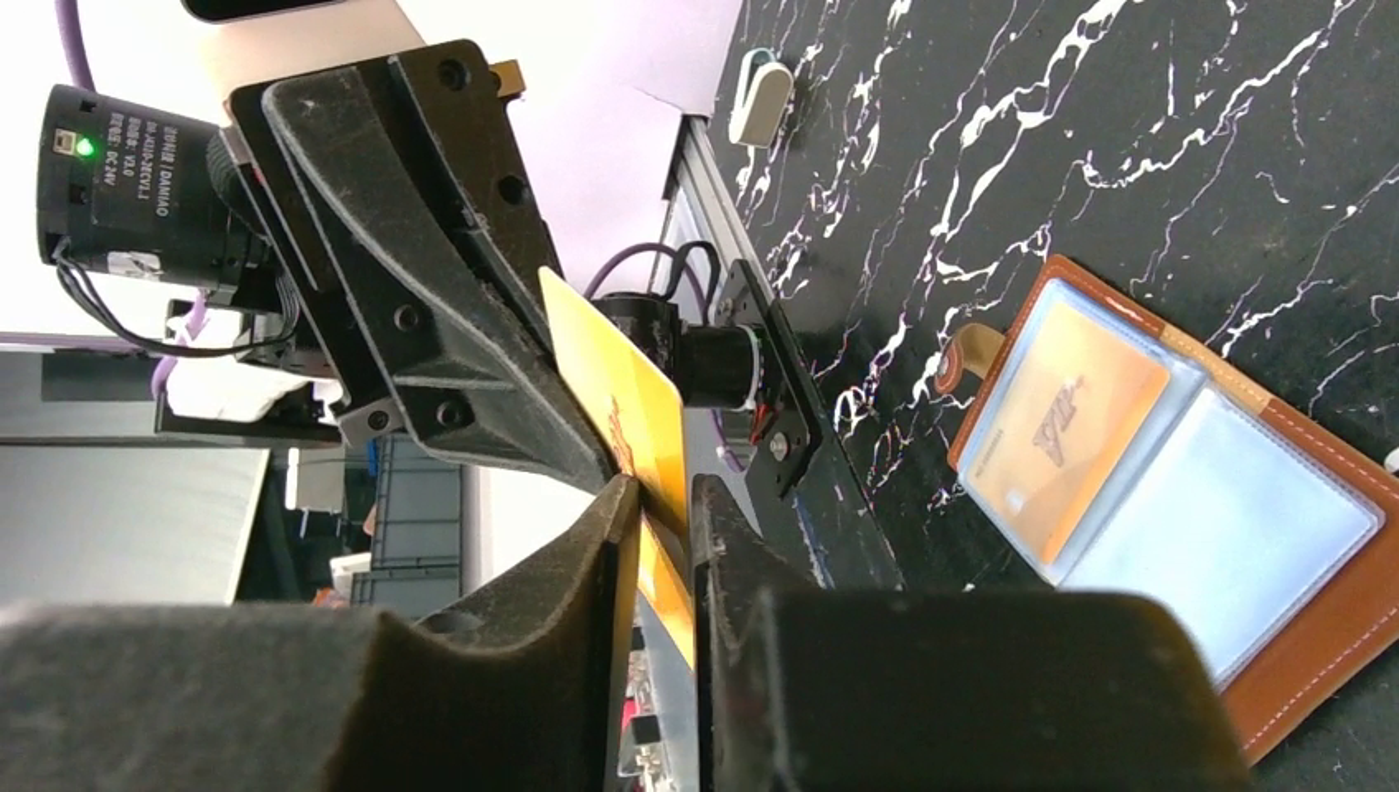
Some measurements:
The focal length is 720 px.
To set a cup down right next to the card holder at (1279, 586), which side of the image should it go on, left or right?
right
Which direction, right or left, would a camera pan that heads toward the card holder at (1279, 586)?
right
